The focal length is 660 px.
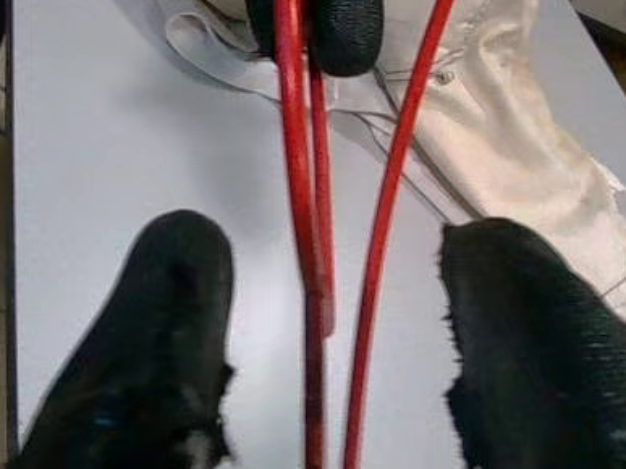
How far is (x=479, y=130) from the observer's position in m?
0.453

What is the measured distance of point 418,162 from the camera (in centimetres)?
45.3

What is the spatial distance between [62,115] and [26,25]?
6.2cm

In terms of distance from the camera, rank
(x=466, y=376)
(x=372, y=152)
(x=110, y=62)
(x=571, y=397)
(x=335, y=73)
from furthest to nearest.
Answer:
(x=372, y=152) > (x=110, y=62) > (x=335, y=73) > (x=466, y=376) > (x=571, y=397)

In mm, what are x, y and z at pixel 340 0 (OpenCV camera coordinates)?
(5, -45, 122)

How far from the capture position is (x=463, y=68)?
1.446ft

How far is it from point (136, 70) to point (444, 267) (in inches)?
12.08

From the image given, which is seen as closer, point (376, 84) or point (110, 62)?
point (110, 62)

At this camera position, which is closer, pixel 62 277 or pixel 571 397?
pixel 571 397

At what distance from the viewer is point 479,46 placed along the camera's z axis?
1.430 ft

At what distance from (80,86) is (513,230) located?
0.979ft

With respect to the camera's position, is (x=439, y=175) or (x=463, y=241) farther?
(x=439, y=175)

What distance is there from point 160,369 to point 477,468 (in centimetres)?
4.1

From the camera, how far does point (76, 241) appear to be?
29.0cm

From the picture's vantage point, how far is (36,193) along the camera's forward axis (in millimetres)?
291

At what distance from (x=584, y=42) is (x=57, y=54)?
2.219 feet

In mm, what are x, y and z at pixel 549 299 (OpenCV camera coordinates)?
(26, 7, 74)

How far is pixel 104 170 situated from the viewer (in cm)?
31.7

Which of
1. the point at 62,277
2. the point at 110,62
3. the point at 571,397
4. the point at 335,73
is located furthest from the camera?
the point at 110,62

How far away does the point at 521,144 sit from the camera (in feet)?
1.517

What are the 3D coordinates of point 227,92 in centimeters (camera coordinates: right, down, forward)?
(-5.3, -8.7, 39.3)

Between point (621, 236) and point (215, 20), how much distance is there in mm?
331

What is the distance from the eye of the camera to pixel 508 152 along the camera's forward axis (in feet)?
1.508
